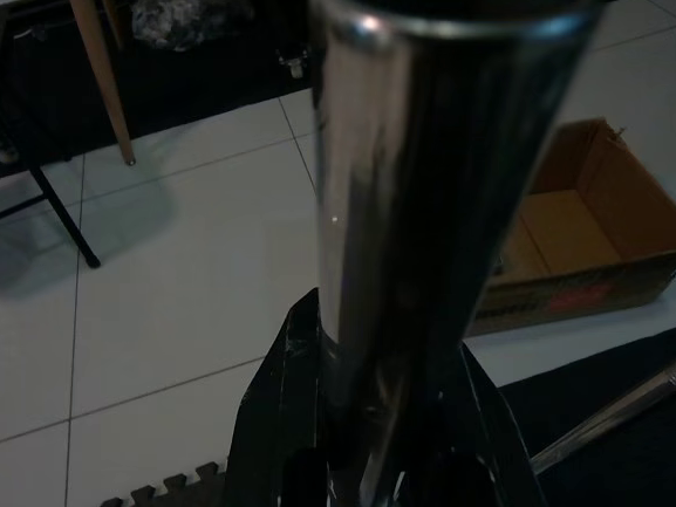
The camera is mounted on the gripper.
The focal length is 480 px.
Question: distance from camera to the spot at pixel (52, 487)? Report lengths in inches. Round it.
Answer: 32 inches

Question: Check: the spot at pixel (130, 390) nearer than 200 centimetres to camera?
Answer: yes

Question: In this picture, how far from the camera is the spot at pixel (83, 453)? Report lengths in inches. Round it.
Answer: 33 inches

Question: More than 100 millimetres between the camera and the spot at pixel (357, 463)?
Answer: no

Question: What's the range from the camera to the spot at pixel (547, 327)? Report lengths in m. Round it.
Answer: 0.88 metres

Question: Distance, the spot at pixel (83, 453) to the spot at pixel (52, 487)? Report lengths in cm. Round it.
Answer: 7 centimetres

